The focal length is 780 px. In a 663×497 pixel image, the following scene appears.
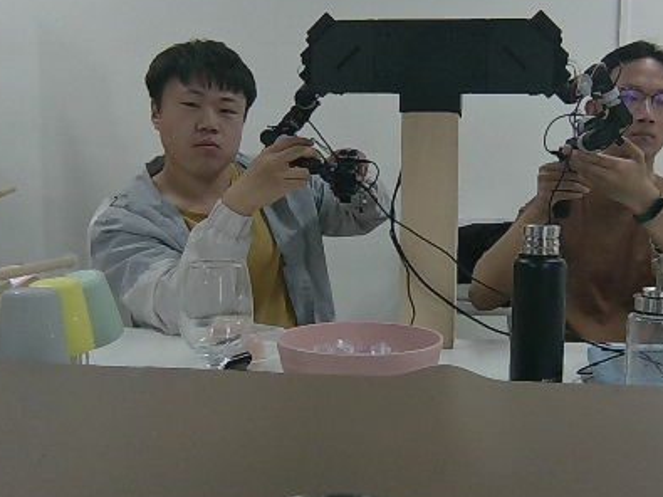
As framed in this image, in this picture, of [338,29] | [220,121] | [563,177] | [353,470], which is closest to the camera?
[353,470]

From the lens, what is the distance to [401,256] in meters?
1.290

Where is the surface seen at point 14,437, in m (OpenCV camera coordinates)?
(-0.217, 0.130, 0.558)

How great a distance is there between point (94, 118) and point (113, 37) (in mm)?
269

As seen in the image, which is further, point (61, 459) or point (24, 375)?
point (24, 375)

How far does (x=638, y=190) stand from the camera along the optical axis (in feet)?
4.381

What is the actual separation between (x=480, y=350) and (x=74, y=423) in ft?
2.700

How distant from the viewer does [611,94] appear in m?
1.273

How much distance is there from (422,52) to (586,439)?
0.848 metres

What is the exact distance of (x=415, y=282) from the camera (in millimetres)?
1287

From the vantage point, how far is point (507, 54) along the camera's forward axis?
1232 millimetres

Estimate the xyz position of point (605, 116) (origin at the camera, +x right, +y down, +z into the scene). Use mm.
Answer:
(453, -219, 1259)

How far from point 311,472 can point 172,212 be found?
3.789 ft

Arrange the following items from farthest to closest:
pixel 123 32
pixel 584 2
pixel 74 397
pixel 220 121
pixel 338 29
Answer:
1. pixel 123 32
2. pixel 584 2
3. pixel 220 121
4. pixel 338 29
5. pixel 74 397

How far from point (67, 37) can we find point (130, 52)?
21.0cm

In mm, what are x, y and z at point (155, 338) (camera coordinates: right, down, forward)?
(-308, 158, 1408)

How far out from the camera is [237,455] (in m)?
0.514

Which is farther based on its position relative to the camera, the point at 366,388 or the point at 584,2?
the point at 584,2

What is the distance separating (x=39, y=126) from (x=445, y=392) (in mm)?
2347

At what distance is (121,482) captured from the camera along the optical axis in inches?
18.61

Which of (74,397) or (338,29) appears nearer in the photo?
(74,397)

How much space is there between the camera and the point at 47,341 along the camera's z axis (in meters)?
0.854

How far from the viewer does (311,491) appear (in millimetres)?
454
